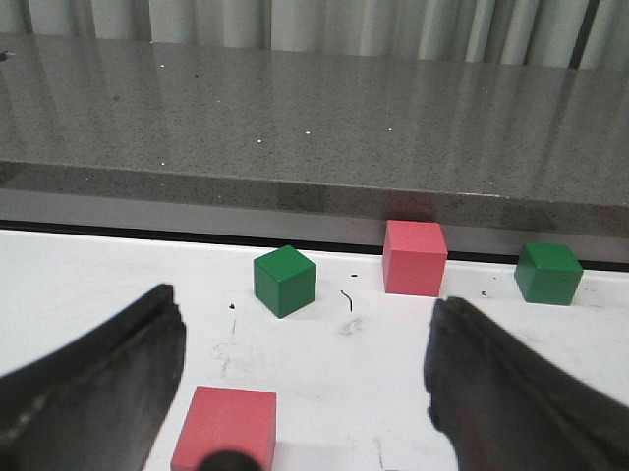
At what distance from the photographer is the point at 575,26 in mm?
1017

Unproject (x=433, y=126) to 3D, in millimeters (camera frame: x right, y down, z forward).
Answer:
(179, -133, 730)

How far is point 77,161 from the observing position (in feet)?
1.900

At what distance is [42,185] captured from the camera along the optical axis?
58.9 cm

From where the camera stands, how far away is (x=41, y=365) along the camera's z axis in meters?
0.074

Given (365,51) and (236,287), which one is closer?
(236,287)

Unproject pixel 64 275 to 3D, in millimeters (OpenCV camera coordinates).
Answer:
(-281, 69, 545)

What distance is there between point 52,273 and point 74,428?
0.544 m

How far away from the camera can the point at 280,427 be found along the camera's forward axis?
1.288 feet

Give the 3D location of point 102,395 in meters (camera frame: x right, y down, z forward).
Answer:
(-0.034, 0.030, 0.079)

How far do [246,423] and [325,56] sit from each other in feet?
2.907

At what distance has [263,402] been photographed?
1.114 feet

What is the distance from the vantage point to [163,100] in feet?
2.556

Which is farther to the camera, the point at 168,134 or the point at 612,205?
the point at 168,134

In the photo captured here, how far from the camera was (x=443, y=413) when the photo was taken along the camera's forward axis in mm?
106

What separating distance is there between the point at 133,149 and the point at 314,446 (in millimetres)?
422

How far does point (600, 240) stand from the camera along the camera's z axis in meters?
0.569

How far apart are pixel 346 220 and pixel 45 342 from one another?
0.337 meters

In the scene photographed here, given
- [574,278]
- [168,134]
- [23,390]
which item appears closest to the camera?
[23,390]

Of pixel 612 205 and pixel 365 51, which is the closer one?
pixel 612 205

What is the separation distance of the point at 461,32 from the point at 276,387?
2.993ft

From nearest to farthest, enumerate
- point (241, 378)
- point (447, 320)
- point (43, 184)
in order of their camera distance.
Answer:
point (447, 320), point (241, 378), point (43, 184)

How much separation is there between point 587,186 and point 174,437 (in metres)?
0.517
